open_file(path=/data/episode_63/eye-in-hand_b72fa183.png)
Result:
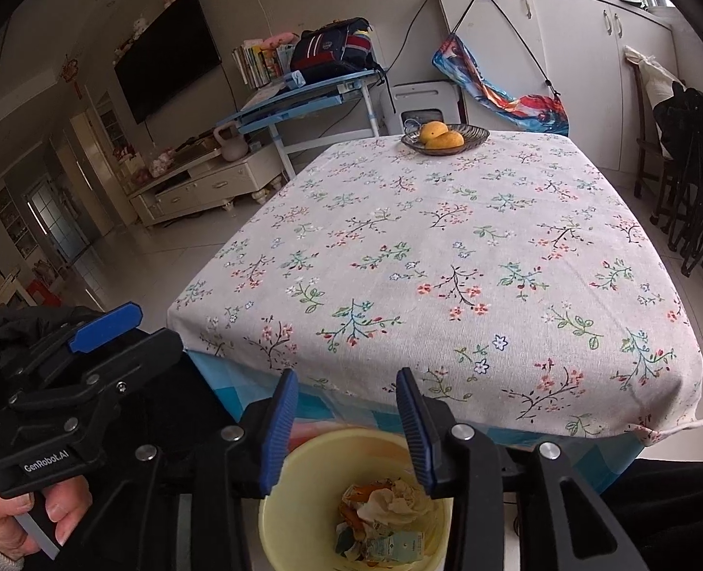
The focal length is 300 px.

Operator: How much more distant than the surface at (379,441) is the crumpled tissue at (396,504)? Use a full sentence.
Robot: Relative to the surface at (379,441), the crumpled tissue at (396,504) is further back by 8.3 cm.
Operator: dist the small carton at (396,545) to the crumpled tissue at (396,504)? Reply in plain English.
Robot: Straight-line distance, the small carton at (396,545) to the crumpled tissue at (396,504): 11.3 cm.
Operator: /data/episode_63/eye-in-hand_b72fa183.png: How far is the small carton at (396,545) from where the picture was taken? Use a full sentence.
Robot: Seen from the camera, the small carton at (396,545) lies at a depth of 27.2 cm.
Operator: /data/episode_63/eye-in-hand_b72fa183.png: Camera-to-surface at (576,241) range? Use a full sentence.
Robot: The camera sees the surface at (576,241) at a depth of 20.1 cm.
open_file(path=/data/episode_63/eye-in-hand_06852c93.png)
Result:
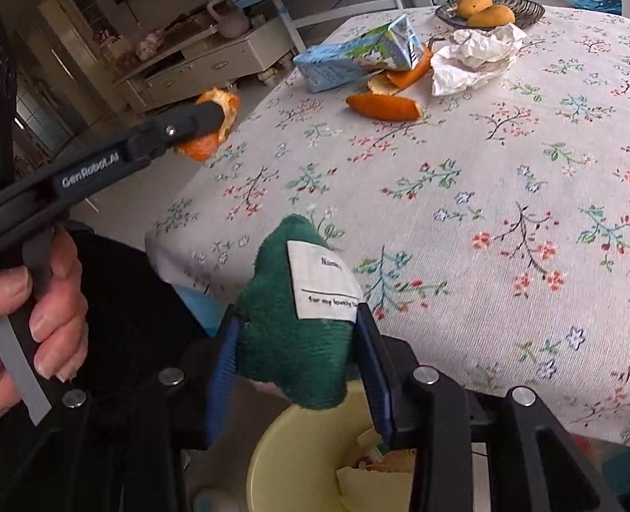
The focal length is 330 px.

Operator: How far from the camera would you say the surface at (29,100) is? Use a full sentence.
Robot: The distance between the lens and the surface at (29,100) is 297.3 cm.
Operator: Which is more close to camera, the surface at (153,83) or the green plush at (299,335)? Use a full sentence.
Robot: When the surface at (153,83) and the green plush at (299,335) are compared by distance to the camera, the closer is the green plush at (299,335).
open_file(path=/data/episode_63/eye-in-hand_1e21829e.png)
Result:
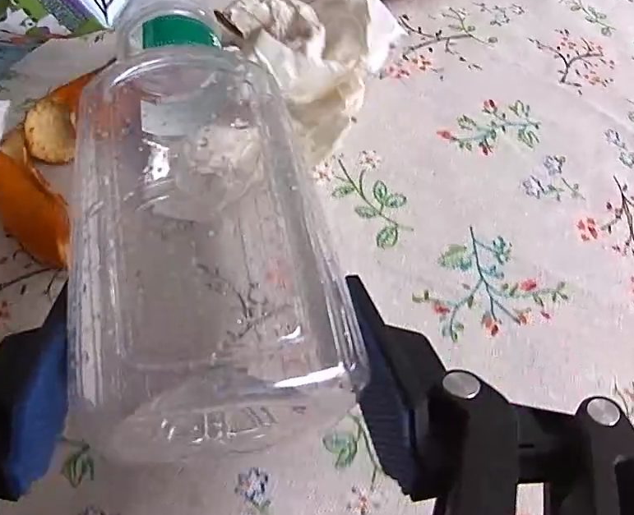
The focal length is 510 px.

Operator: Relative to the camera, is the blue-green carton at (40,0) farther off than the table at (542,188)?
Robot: no
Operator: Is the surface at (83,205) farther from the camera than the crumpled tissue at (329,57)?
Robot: no
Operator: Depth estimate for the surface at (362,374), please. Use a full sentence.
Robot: Seen from the camera, the surface at (362,374) lies at a depth of 9.4 cm.
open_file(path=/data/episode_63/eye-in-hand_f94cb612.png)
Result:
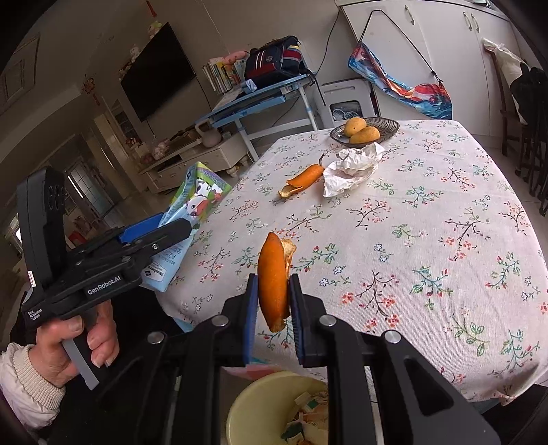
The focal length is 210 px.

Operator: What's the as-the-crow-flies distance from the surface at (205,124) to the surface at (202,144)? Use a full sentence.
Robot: Measured in 3D, the distance from the surface at (205,124) to the surface at (202,144) is 19.5 cm.
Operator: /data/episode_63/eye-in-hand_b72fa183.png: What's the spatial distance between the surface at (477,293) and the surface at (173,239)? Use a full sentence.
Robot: The distance from the surface at (477,293) to the surface at (173,239) is 218.6 cm.
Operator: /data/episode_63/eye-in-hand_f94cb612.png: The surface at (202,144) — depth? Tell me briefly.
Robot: The depth of the surface at (202,144) is 163.8 cm.
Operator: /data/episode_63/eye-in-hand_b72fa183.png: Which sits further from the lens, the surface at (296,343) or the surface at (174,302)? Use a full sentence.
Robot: Looking at the surface at (174,302) and the surface at (296,343), the one further back is the surface at (174,302).
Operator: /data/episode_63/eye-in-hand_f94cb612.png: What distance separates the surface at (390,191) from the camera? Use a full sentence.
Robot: The estimated depth of the surface at (390,191) from the camera is 24.0 cm.
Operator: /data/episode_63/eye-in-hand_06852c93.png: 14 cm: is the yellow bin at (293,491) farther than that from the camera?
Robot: yes
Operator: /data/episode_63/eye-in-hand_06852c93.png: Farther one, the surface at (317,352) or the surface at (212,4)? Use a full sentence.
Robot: When the surface at (317,352) and the surface at (212,4) are compared by camera distance, the farther is the surface at (212,4).
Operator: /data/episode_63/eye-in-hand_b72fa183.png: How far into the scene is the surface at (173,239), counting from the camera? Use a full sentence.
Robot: By my estimate, the surface at (173,239) is 185.6 cm from the camera.
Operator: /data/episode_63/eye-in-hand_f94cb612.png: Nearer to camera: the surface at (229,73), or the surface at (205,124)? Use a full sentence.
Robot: Measured from the camera, the closer of the surface at (229,73) and the surface at (205,124) is the surface at (229,73).
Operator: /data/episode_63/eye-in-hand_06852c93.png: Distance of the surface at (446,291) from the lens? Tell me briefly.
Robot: The scene depth at the surface at (446,291) is 14.6 cm.
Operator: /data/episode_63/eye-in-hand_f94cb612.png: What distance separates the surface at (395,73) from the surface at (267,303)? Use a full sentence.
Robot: As the crow flies, the surface at (395,73) to the surface at (267,303) is 130.8 cm.
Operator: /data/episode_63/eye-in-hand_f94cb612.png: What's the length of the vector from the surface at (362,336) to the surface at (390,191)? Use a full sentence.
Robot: Going straight from the surface at (362,336) to the surface at (390,191) covers 22.7 cm.
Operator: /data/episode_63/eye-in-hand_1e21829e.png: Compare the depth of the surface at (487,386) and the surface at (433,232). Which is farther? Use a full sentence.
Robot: Seen from the camera, of the surface at (487,386) and the surface at (433,232) the further one is the surface at (433,232).
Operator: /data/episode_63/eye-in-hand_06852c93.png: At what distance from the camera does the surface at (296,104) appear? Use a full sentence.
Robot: By my estimate, the surface at (296,104) is 32.6 cm from the camera.
